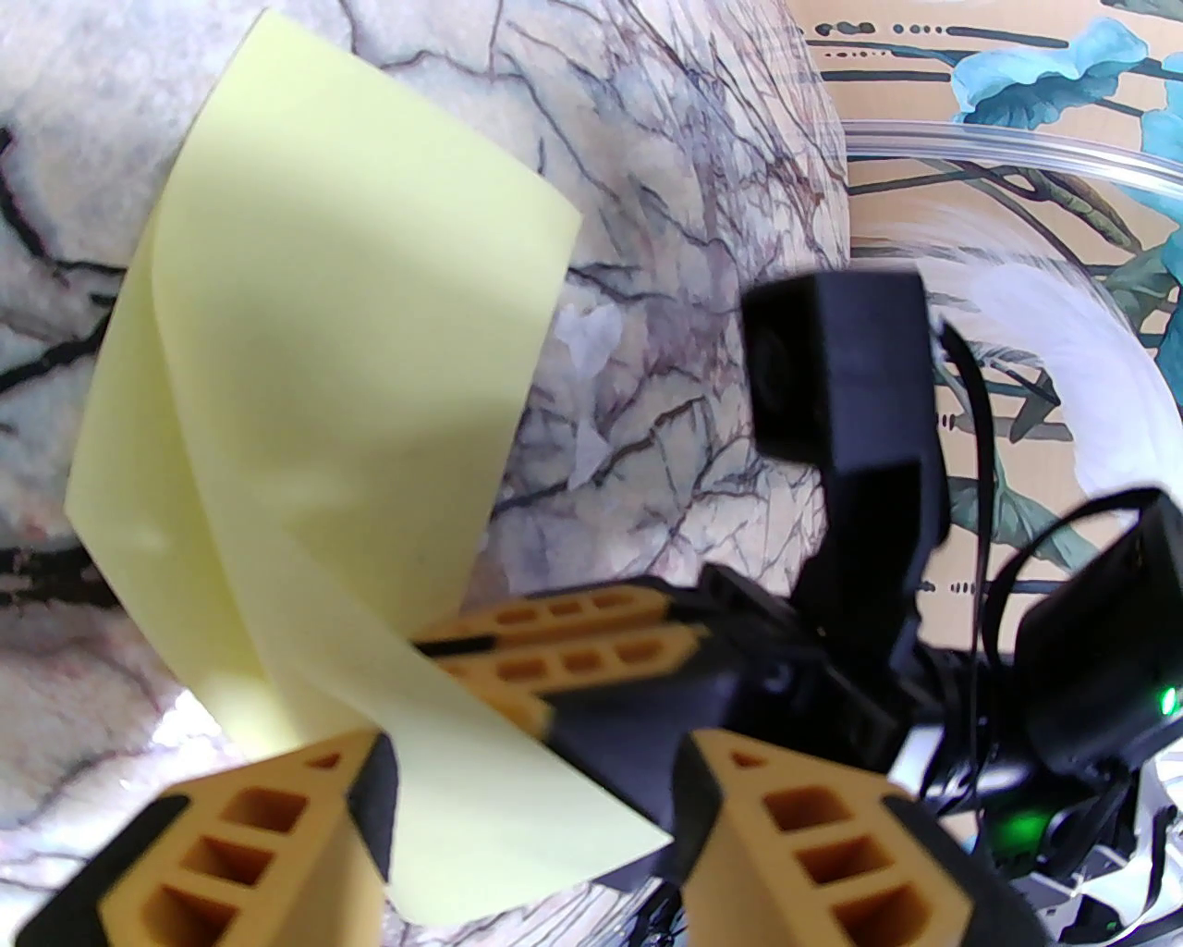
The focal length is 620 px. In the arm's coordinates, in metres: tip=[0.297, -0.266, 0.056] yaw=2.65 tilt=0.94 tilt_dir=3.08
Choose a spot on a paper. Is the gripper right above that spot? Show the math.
Paper: at (335, 307)
Going straight down, the gripper lands at: (325, 654)
Offset right in the image ≈ 0.004 m
Offset up in the image ≈ 0.070 m
Image right, in the arm's axes = (cos(yaw), sin(yaw)) = (cos(2.65), sin(2.65)) = (-0.882, 0.472)
Image up, in the arm's axes = (-sin(yaw), cos(yaw)) = (-0.472, -0.882)
Move = offset right × image right + offset up × image up = 0.004 × (-0.882, 0.472) + 0.070 × (-0.472, -0.882) = (-0.037, -0.060) m
Target = tip + move = (0.297, -0.266) + (-0.037, -0.060) = (0.260, -0.326) m
Length of the move = √((-0.037)² + (-0.060)²) = 0.070 m
Lined up (within 0.02 m)? 0.070 ≥ 0.02, so no
